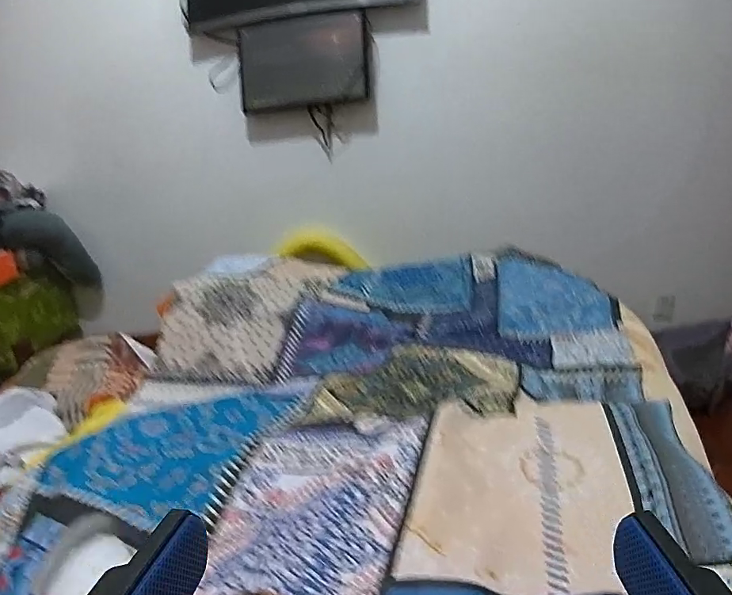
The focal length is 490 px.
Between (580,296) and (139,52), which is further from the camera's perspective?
(139,52)

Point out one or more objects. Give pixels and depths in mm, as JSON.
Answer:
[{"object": "box", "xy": [84, 554], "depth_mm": 285}]

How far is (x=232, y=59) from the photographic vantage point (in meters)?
1.43

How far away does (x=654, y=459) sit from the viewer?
0.33m

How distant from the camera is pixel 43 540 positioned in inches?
12.60

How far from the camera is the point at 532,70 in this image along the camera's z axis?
4.449 ft

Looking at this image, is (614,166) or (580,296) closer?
(580,296)

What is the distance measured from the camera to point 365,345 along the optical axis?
760 mm

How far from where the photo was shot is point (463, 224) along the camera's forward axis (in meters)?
1.55

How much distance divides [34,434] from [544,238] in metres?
1.52

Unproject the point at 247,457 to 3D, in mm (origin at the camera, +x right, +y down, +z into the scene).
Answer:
(-108, 140, 412)

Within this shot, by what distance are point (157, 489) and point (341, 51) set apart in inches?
51.61

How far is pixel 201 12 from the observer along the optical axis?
1.32m

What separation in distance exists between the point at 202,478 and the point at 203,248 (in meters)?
1.38

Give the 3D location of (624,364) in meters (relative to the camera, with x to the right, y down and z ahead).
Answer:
(0.346, 0.081, 0.588)

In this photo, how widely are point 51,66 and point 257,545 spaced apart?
6.505 ft

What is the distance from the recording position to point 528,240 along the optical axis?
1.55 metres

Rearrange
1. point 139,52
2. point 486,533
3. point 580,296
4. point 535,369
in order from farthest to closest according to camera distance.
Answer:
point 139,52 → point 580,296 → point 535,369 → point 486,533
